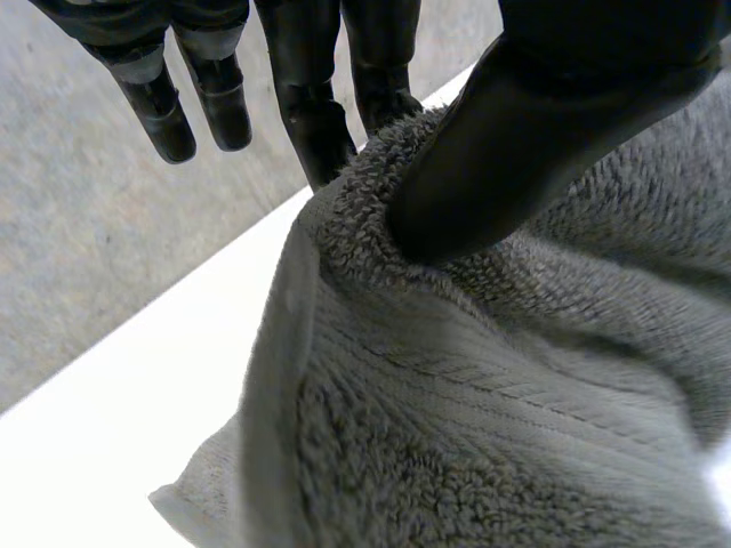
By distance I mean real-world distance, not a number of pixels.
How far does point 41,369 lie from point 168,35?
46.0cm

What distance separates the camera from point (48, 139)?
52.7 centimetres

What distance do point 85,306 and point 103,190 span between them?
153 millimetres

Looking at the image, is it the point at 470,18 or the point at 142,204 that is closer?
the point at 142,204

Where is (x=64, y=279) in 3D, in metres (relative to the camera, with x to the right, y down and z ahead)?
(-0.381, 0.002, 0.561)

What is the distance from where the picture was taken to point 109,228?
58.0 centimetres

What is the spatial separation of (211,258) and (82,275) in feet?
0.536

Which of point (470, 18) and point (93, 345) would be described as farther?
point (470, 18)

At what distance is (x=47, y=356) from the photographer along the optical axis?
564 mm

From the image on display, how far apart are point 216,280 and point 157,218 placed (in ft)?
0.405

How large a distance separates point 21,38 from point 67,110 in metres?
0.080

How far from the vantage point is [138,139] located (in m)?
0.582

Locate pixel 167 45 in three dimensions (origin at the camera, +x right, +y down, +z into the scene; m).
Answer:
(-0.261, -0.306, 0.583)

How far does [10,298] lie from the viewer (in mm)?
533

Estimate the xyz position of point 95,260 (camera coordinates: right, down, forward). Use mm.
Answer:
(-351, -22, 576)

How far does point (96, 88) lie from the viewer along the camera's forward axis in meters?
0.546

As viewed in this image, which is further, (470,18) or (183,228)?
(470,18)

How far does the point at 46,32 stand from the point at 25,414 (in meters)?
0.444

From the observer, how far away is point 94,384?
1.697 feet

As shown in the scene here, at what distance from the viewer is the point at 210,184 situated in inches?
25.36

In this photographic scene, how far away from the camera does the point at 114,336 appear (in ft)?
1.927
